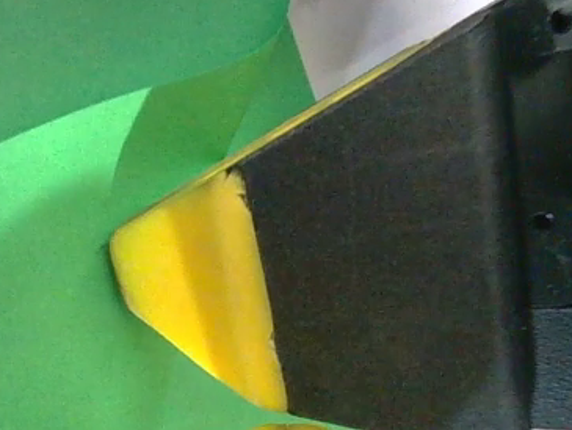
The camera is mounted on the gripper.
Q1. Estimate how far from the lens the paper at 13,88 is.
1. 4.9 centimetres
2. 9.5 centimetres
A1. 2

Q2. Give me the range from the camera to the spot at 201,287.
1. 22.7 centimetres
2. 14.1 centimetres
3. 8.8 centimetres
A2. 3

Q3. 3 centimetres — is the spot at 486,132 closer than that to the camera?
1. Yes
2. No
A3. 2

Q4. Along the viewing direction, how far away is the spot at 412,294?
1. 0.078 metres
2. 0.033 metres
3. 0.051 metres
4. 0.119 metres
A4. 1

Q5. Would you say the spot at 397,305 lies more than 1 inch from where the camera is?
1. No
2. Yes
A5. 2

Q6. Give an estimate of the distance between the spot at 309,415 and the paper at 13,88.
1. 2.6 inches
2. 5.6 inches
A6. 1

